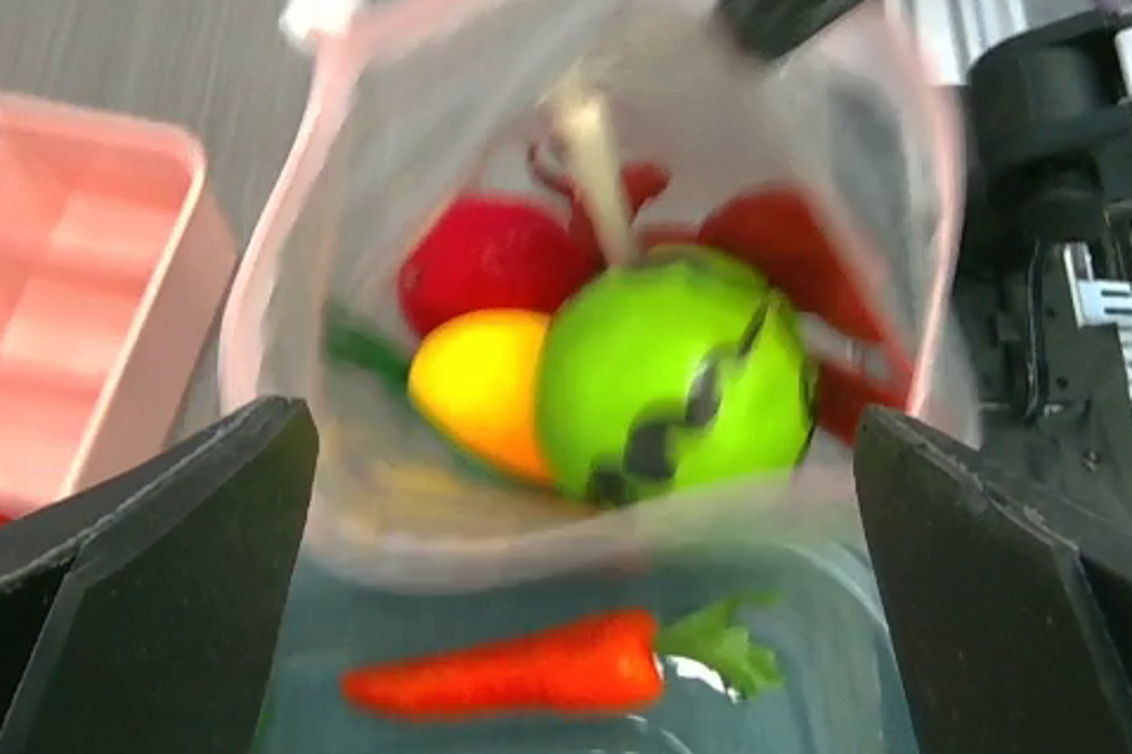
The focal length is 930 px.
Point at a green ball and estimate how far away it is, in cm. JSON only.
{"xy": [672, 374], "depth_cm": 23.3}
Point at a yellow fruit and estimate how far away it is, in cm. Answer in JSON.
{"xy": [478, 386], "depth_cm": 30.5}
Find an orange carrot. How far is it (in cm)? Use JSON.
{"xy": [542, 665], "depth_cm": 40.2}
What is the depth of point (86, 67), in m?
0.566
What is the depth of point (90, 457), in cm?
39.2
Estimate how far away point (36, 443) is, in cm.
46.6
